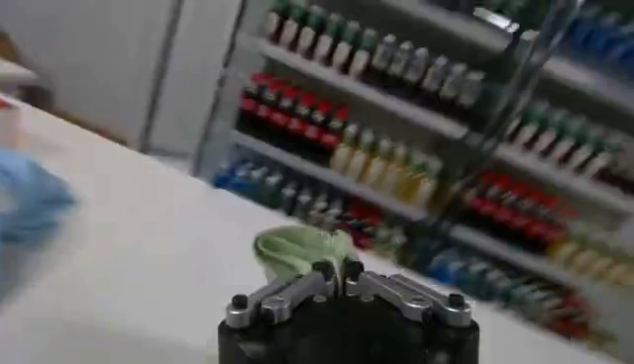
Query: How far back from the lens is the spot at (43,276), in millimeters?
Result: approximately 311 millimeters
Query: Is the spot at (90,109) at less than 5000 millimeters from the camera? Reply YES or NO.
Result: YES
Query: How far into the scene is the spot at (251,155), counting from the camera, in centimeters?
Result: approximately 156.7 centimeters
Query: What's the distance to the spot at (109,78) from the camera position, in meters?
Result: approximately 1.938 meters
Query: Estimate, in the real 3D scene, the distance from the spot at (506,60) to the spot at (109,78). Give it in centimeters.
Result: approximately 208.1 centimeters
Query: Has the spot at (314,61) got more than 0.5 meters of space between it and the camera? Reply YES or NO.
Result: YES
